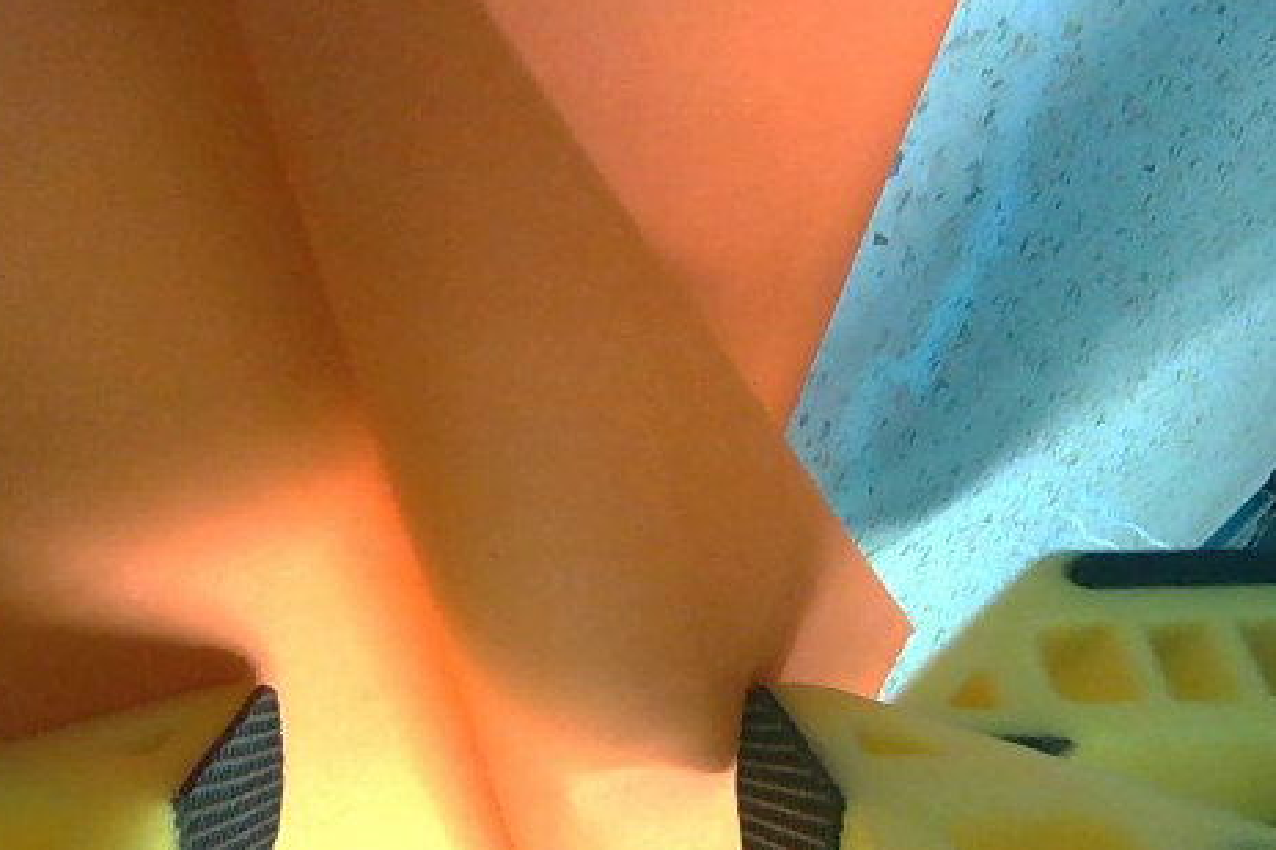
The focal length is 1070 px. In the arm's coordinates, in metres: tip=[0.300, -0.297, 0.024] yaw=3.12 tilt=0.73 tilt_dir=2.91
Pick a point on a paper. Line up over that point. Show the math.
Paper: at (400, 444)
Going straight down, the gripper lands at: (464, 693)
Offset right in the picture ≈ -0.003 m
Offset up in the picture ≈ 0.029 m
Picture right, in the arm's axes = (cos(yaw), sin(yaw)) = (cos(3.12), sin(3.12)) = (-1.000, 0.022)
Picture up, in the arm's axes = (-sin(yaw), cos(yaw)) = (-0.022, -1.000)
Move = offset right × picture right + offset up × picture up = -0.003 × (-1.000, 0.022) + 0.029 × (-0.022, -1.000) = (0.002, -0.029) m
New position = tip + move = (0.300, -0.297) + (0.002, -0.029) = (0.302, -0.326) m
Length of the move = √(0.002² + (-0.029)²) = 0.029 m
Lined up before moving (within 0.02 m)? 0.029 ≥ 0.02, so no
